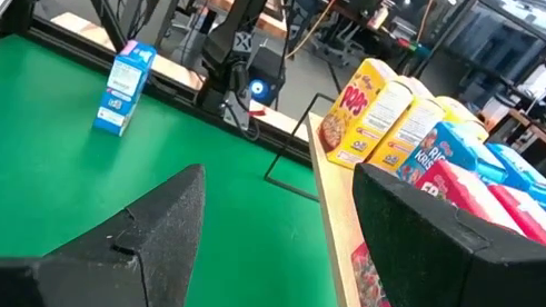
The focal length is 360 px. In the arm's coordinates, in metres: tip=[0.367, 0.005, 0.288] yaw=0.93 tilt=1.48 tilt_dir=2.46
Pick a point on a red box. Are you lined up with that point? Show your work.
Red box: pixel (534, 219)
Going straight down, the gripper lands: below the picture
Error right in the picture ~ 0.215 m
Error up in the picture ~ 0.105 m
Picture right, in the arm's axes = (cos(yaw), sin(yaw)) = (cos(0.93), sin(0.93)) = (0.598, 0.802)
Picture up, in the arm's axes = (-sin(yaw), cos(yaw)) = (-0.802, 0.598)
Move = error right * picture right + error up * picture up = 0.215 * (0.598, 0.802) + 0.105 * (-0.802, 0.598) = (0.044, 0.235) m
Target = tip + move = (0.367, 0.005) + (0.044, 0.235) = (0.411, 0.240) m
Length of the move = sqrt(0.044**2 + 0.235**2) = 0.239 m
Lined up (within 0.02 m)? 0.239 >= 0.02, so no
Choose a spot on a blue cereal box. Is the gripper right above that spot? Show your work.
Blue cereal box: pixel (452, 145)
Going straight down, the gripper lands: below the picture
Error right in the picture ~ 0.214 m
Error up in the picture ~ 0.215 m
Picture right, in the arm's axes = (cos(yaw), sin(yaw)) = (cos(0.93), sin(0.93)) = (0.598, 0.802)
Picture up, in the arm's axes = (-sin(yaw), cos(yaw)) = (-0.802, 0.598)
Move = error right * picture right + error up * picture up = 0.214 * (0.598, 0.802) + 0.215 * (-0.802, 0.598) = (-0.044, 0.300) m
Target = tip + move = (0.367, 0.005) + (-0.044, 0.300) = (0.323, 0.305) m
Length of the move = sqrt((-0.044)**2 + 0.300**2) = 0.303 m
Lined up (within 0.02 m)? 0.303 >= 0.02, so no
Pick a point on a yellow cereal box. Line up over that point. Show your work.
Yellow cereal box: pixel (370, 105)
Going straight down, the gripper lands: below the picture
Error right in the picture ~ 0.160 m
Error up in the picture ~ 0.299 m
Picture right, in the arm's axes = (cos(yaw), sin(yaw)) = (cos(0.93), sin(0.93)) = (0.598, 0.802)
Picture up, in the arm's axes = (-sin(yaw), cos(yaw)) = (-0.802, 0.598)
Move = error right * picture right + error up * picture up = 0.160 * (0.598, 0.802) + 0.299 * (-0.802, 0.598) = (-0.144, 0.307) m
Target = tip + move = (0.367, 0.005) + (-0.144, 0.307) = (0.223, 0.312) m
Length of the move = sqrt((-0.144)**2 + 0.307**2) = 0.339 m
Lined up before moving (within 0.02 m)? 0.339 >= 0.02, so no
